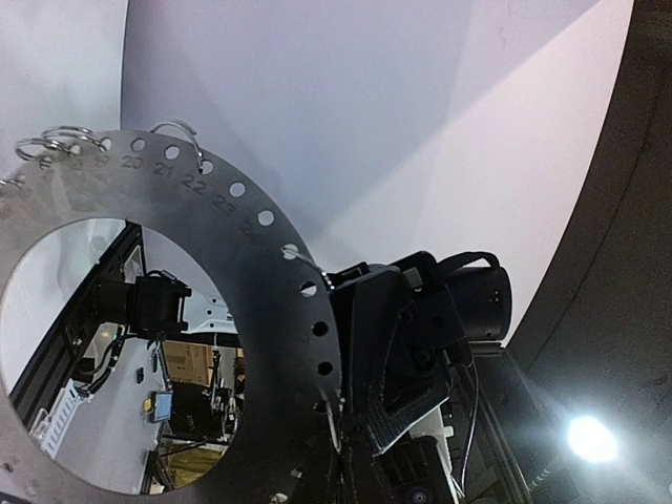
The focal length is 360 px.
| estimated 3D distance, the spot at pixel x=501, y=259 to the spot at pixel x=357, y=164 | 40.3 centimeters |
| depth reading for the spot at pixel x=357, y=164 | 61.5 centimeters |
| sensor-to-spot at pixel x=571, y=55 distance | 51.7 centimeters |
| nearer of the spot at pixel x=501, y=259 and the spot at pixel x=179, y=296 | The spot at pixel x=179, y=296 |
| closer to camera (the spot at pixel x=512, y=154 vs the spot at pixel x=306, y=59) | The spot at pixel x=306, y=59 |
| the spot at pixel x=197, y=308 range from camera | 46.3 centimeters |
